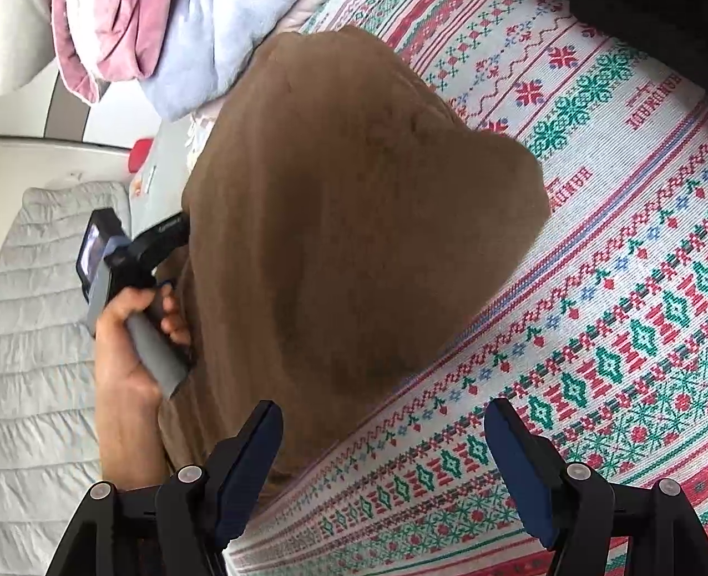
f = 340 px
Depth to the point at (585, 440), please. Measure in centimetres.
~10.6 cm

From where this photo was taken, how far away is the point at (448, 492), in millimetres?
~149 mm

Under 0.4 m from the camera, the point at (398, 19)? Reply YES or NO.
YES

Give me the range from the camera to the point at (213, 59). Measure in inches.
~11.8 in

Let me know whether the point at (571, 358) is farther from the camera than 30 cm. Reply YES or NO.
NO

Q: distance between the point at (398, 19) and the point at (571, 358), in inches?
~10.2 in

